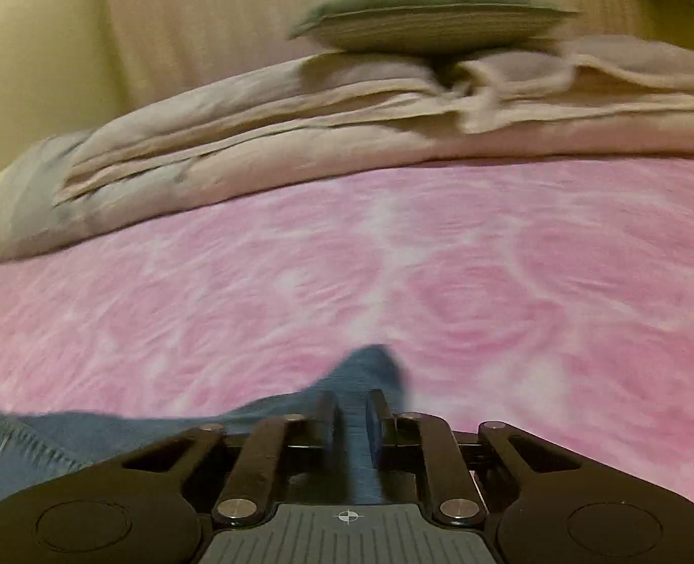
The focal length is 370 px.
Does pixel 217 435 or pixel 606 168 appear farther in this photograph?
pixel 606 168

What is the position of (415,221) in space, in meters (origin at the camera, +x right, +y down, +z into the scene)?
(0.064, -0.058, 0.354)

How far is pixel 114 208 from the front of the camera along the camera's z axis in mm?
559

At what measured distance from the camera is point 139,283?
1.258 feet

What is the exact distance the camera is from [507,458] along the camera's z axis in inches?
2.76

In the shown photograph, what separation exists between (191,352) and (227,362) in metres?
0.040

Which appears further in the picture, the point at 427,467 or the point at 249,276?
the point at 249,276

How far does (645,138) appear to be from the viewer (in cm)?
40.0

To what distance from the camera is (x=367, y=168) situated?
48.7cm

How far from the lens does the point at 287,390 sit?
8.35 inches

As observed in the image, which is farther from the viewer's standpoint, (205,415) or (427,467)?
(205,415)

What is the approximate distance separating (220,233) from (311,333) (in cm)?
24.9

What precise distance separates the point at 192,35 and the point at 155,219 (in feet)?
4.513

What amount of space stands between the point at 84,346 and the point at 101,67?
1.853m

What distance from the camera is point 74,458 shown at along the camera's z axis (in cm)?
11.5

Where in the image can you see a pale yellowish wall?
[19,58]

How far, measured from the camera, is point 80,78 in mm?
1257

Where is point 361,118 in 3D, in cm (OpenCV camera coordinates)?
(1.9, -21.6, 46.8)
